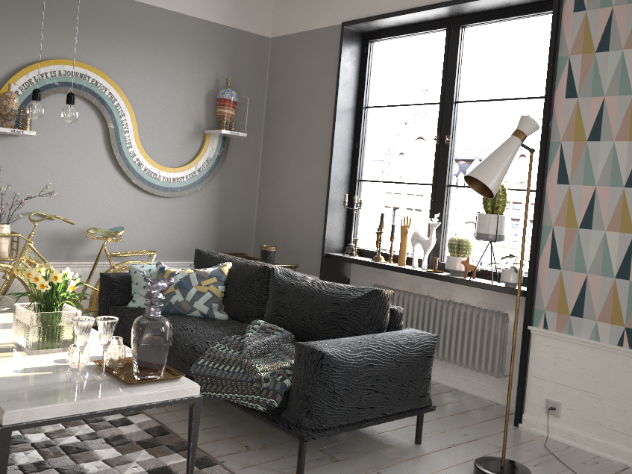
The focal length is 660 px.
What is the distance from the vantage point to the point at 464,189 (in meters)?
41.3

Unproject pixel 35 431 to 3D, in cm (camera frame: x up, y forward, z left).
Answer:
(-93, 314, 133)

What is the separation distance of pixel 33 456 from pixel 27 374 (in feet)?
2.17

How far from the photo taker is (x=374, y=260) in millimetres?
4935

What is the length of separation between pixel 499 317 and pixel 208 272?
6.23 feet

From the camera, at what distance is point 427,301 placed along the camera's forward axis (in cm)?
475

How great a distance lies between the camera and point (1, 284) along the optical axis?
4550mm

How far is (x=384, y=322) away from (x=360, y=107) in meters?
2.30

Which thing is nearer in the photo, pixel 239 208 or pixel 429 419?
pixel 429 419

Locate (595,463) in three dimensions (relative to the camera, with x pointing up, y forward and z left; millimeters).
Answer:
(-1160, 3520, -1437)

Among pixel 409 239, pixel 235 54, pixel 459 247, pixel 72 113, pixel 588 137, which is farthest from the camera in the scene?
pixel 409 239

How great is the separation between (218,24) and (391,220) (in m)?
40.6

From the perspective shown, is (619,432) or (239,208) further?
(239,208)

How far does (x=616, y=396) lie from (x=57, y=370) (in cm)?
281

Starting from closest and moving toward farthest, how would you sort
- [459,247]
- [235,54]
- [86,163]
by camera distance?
[459,247], [86,163], [235,54]

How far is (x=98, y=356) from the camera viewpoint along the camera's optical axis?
274cm

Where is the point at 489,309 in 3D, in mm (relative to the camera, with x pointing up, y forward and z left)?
(-482, 4501, -1157)

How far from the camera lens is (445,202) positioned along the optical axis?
4683mm

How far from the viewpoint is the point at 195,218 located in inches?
219

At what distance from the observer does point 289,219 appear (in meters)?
5.62

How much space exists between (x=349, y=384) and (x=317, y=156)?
272 cm

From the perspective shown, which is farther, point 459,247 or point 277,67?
point 277,67

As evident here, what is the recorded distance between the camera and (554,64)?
12.6 ft
